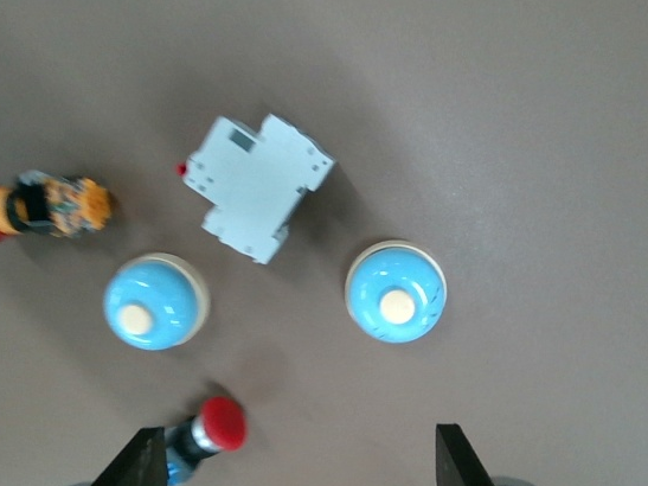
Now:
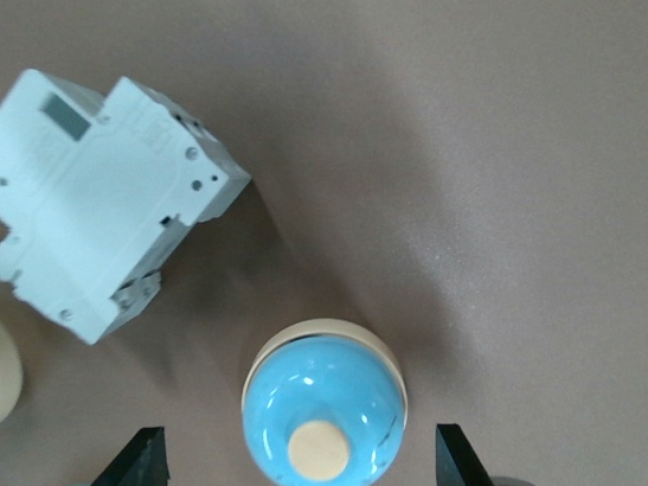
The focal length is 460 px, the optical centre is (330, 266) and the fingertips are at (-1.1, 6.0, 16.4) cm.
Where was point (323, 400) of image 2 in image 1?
[396, 282]
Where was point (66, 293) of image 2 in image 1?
[249, 237]
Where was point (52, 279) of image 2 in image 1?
[240, 230]
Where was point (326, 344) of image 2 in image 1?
[393, 252]
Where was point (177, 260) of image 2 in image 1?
[296, 215]
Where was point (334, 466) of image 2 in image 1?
[407, 313]
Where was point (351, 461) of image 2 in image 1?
[416, 311]
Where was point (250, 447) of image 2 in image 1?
[354, 316]
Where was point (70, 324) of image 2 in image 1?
[252, 254]
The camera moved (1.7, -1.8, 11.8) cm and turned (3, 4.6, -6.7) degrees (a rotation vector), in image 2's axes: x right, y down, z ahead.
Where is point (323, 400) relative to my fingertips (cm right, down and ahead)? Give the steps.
In image 1: (396, 282)
Lens distortion: small
Corrected for the turn = (396, 282) rotated by (-3, -4.6, 6.7) degrees = (355, 311)
Parallax in y = 311 - 400 = -89 px
Pixels from centre = 311 - 266 = 45 px
Depth = (focal length * move down - pixels from centre * move ahead) / parallax = (460 * (-1.8) - 45 * 11.8) / (-89) = (-828 - 531) / (-89) = -1359 / (-89) = 15.3 cm
Right of the camera = (x - centre x) * depth / focal length = (323 - 330) * 15.3 / 460 = -0.2 cm
Down from the camera = (y - centre y) * depth / focal length = (400 - 266) * 15.3 / 460 = 4.5 cm
Offset = (right, down, depth) - fingertips = (-0.2, 4.5, 15.3) - (-1.1, 6.0, 16.4) = (0.9, -1.5, -1.1) cm
Between the fingers? maybe
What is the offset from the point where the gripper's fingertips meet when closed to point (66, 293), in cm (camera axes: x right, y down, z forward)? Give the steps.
In image 1: (249, 237)
Lens distortion: small
Corrected for the turn = (249, 237) rotated by (-3, -4.6, 6.7) degrees = (213, 249)
Parallax in x = 213 - 66 = 147 px
Pixels from centre = 213 - 330 = -117 px
Depth = (focal length * move right - pixels from centre * move ahead) / parallax = (460 * 1.7 - (-117) * 11.8) / 147 = (782 - (-1380.6)) / 147 = 2162.6 / 147 = 14.7 cm
Right of the camera = (x - centre x) * depth / focal length = (66 - 330) * 14.7 / 460 = -8.4 cm
Down from the camera = (y - centre y) * depth / focal length = (293 - 266) * 14.7 / 460 = 0.9 cm
Offset = (right, down, depth) - fingertips = (-8.4, 0.9, 14.7) - (-1.1, 6.0, 16.4) = (-7.3, -5.1, -1.7) cm
Between the fingers? no
